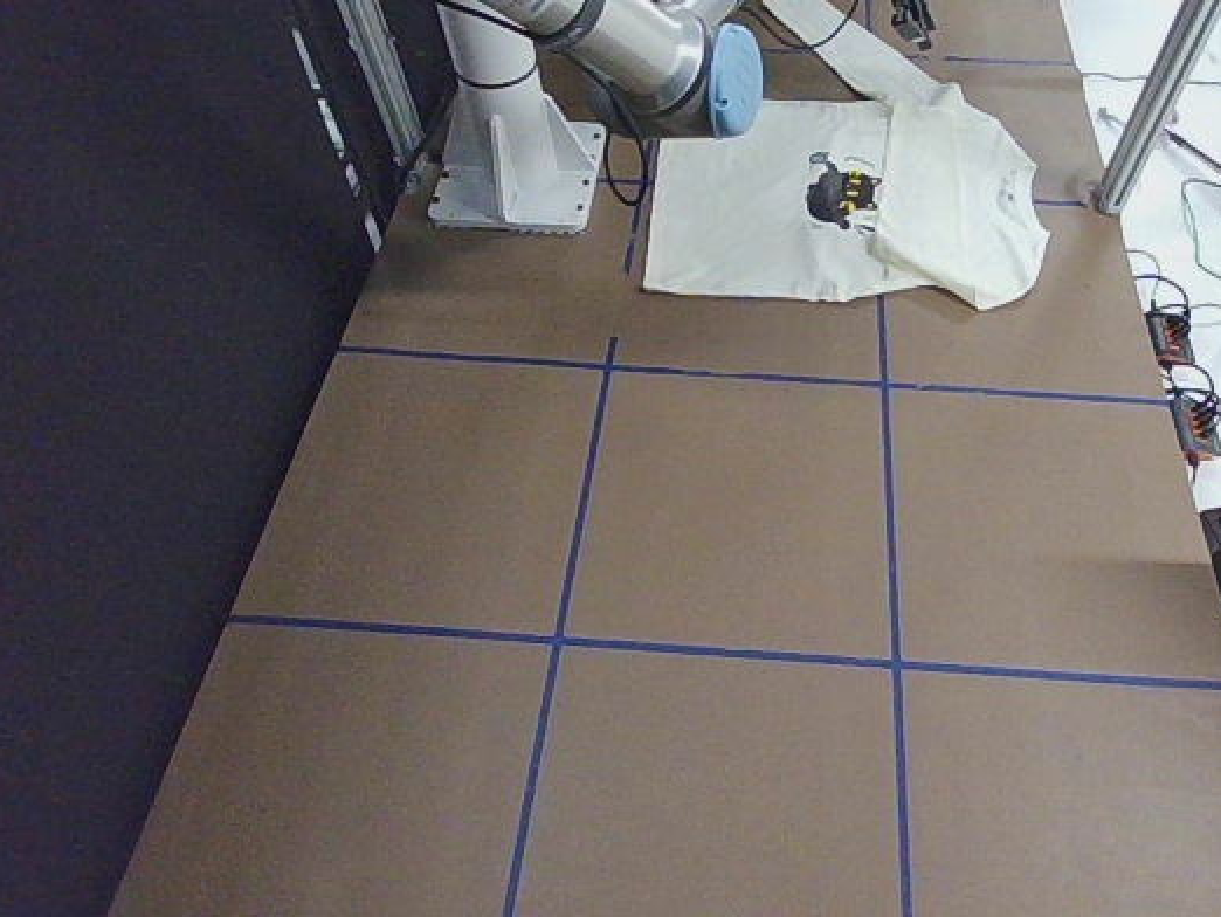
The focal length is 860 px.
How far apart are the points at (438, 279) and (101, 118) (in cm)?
55.0
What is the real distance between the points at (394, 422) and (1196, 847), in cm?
108.2
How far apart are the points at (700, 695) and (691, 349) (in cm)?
50.2
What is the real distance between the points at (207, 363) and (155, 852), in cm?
53.0
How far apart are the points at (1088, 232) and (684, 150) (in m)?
0.695
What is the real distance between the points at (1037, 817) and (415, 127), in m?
1.311
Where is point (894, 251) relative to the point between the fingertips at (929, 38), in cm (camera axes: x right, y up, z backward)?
-6.7, -35.6, 5.1
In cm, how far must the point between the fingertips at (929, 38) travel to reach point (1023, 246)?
37.3
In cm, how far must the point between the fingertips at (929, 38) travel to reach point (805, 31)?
39.5
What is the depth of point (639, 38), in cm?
81.7
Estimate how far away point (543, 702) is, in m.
0.980
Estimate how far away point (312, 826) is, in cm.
90.8
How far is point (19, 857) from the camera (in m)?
0.803
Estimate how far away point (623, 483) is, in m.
1.144
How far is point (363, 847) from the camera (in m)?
0.897
